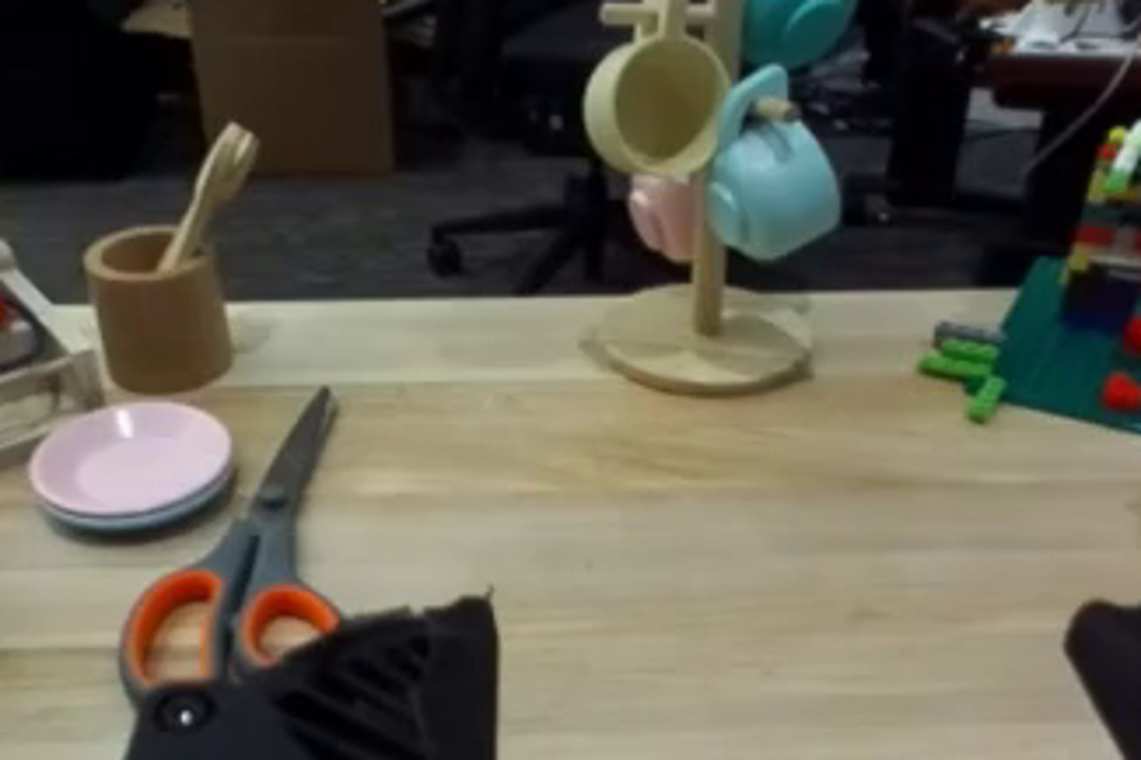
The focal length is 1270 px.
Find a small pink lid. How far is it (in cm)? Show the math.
Position in the image: (138, 457)
Edge pixels: (28, 467), (227, 451)
Size in the image = sqrt((227 - 28)^2 + (467 - 451)^2) = 200 px
True size: about 7.9 cm
Depth = focal length * true size / size in the image = 1270 * 7.9 / 200 = 50.2 cm
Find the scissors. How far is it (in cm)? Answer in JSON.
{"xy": [246, 590], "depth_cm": 45.5}
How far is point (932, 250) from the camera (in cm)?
259.1
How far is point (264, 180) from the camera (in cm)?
308.7
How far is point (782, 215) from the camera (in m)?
0.52
